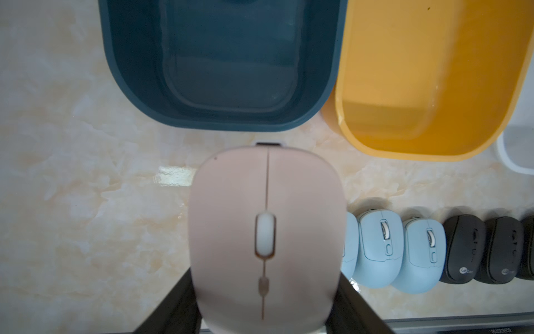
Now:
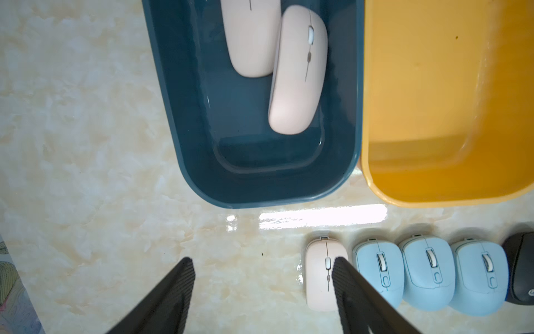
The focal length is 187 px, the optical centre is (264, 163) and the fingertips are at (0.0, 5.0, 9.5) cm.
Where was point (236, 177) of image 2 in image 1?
[190, 109]
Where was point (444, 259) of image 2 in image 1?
[395, 232]
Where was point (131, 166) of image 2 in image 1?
[40, 73]
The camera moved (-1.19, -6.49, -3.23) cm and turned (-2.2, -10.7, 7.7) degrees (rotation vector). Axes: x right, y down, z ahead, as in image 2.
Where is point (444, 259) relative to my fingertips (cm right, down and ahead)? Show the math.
In image 1: (395, 232)
Lens distortion: small
Corrected for the turn = (395, 232) rotated by (2.2, 10.7, -7.7) degrees = (463, 212)
Disparity in y = 212 - 259 = -47 px
Pixels from centre = 212 - 163 = 49 px
Depth = (focal length · move down - pixels from centre · move ahead) / disparity = (187 · (-6.49) - 49 · (-3.23)) / (-47) = (-1213.63 - (-158.27)) / (-47) = -1055.36 / (-47) = 22.5 cm
Right of the camera ≈ 21.6 cm
Down from the camera ≈ 10.9 cm
Offset = (right, down, depth) - fingertips = (21.6, 10.9, 22.5) - (0.0, 5.0, 9.5) = (21.6, 5.9, 13.0) cm
Would closing now pinch that exact spot? no
